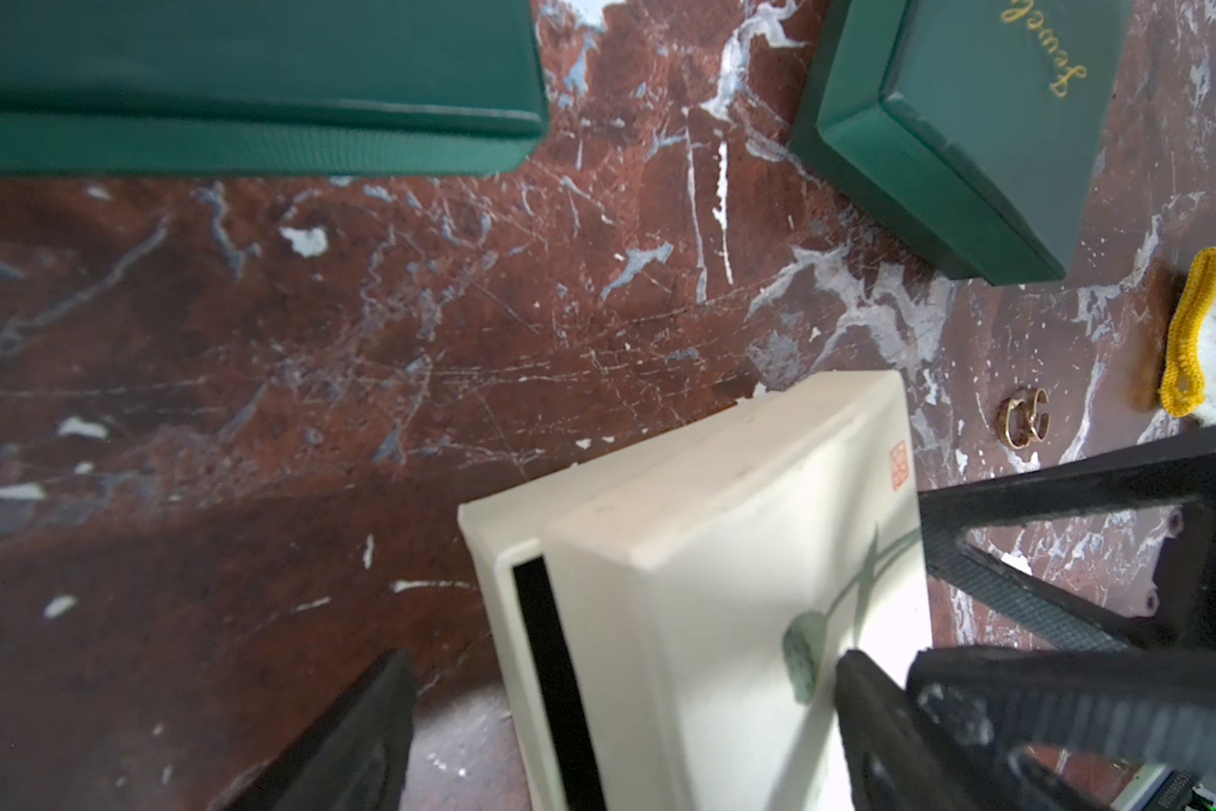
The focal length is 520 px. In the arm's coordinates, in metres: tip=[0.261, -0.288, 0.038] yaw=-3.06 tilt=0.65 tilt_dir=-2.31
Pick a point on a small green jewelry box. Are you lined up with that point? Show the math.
Small green jewelry box: pixel (951, 117)
Going straight down, the gripper lands at: (630, 680)
Error right in the image ~ 0.074 m
Error up in the image ~ 0.105 m
Image right, in the arm's axes = (cos(yaw), sin(yaw)) = (cos(-3.06), sin(-3.06)) = (-0.997, -0.082)
Image up, in the arm's axes = (-sin(yaw), cos(yaw)) = (0.082, -0.997)
Move = error right * image right + error up * image up = 0.074 * (-0.997, -0.082) + 0.105 * (0.082, -0.997) = (-0.065, -0.111) m
New position = tip + move = (0.261, -0.288) + (-0.065, -0.111) = (0.196, -0.399) m
Length of the move = sqrt((-0.065)**2 + (-0.111)**2) = 0.129 m
Lined up (within 0.02 m)? 0.129 >= 0.02, so no
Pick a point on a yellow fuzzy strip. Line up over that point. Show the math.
Yellow fuzzy strip: pixel (1181, 395)
Going straight down, the gripper lands at: (630, 680)
Error right in the image ~ 0.318 m
Error up in the image ~ 0.039 m
Image right, in the arm's axes = (cos(yaw), sin(yaw)) = (cos(-3.06), sin(-3.06)) = (-0.997, -0.082)
Image up, in the arm's axes = (-sin(yaw), cos(yaw)) = (0.082, -0.997)
Move = error right * image right + error up * image up = 0.318 * (-0.997, -0.082) + 0.039 * (0.082, -0.997) = (-0.314, -0.065) m
New position = tip + move = (0.261, -0.288) + (-0.314, -0.065) = (-0.053, -0.353) m
Length of the move = sqrt((-0.314)**2 + (-0.065)**2) = 0.321 m
Lined up to begin with (within 0.02 m)? 0.321 >= 0.02, so no
